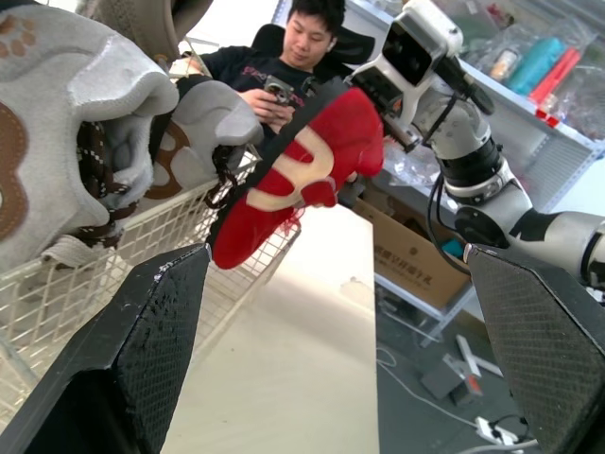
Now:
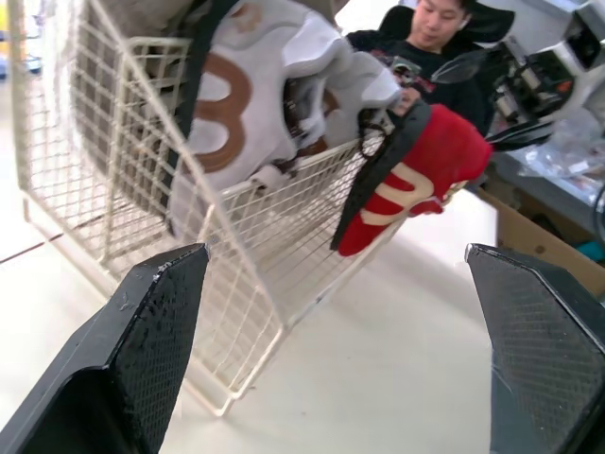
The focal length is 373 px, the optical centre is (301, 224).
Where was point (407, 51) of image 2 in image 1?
[281, 69]
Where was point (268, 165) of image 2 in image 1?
[68, 236]
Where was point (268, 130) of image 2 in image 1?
[60, 190]
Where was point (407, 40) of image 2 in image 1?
[280, 58]
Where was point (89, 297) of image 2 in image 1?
out of view
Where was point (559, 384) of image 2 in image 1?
on the gripper
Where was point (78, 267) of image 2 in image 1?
out of view
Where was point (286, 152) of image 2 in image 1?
[94, 218]
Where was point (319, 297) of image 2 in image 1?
hidden
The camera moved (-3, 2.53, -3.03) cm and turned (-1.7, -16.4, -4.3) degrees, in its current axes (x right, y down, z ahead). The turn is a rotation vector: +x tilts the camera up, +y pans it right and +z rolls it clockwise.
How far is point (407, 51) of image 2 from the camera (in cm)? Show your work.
Same point in image 1: (281, 69)
Lens distortion: small
With the camera's turn undone = (281, 69) rotated by (1.7, 16.4, 4.3) degrees = (403, 54)
Disparity in x = 403 - 407 = -4 px, too small to triangulate
Depth ≈ 120.6 cm
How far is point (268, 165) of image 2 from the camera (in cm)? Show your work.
Same point in image 1: (68, 236)
Lens distortion: small
With the camera's turn undone = (68, 236) rotated by (1.7, 16.4, 4.3) degrees = (197, 212)
Disparity in x = 197 - 268 = -71 px
Pixels from centre = 197 - 301 = -104 px
Depth = (focal length * move right - pixels from centre * move ahead) / disparity = (373 * (-3) - (-104) * (-3.03)) / (-71) = (-1119 - 315.12) / (-71) = -1434.12 / (-71) = 20.2 cm
